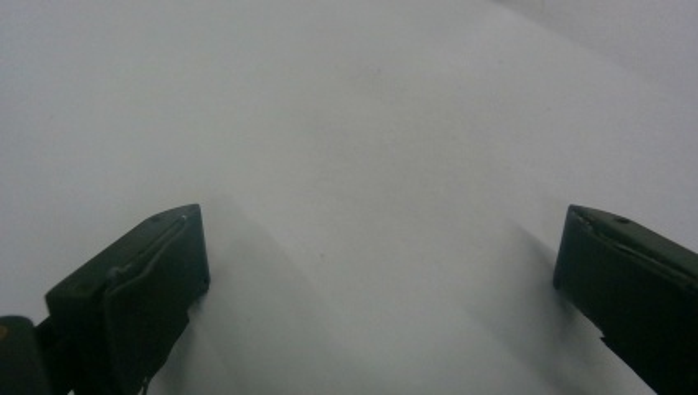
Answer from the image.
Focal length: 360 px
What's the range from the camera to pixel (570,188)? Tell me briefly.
Roughly 11.4 centimeters.
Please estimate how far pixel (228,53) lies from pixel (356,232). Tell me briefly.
approx 8.7 centimeters
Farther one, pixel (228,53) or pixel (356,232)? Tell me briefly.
Looks like pixel (228,53).
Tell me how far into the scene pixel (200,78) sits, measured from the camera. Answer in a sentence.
I'd estimate 13.1 centimeters.
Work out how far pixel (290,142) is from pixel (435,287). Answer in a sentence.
I get 6.5 centimeters.
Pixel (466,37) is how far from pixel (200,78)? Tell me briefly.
Straight line: 10.3 centimeters.
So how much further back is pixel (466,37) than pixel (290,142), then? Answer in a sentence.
It's 2.1 centimeters deeper.
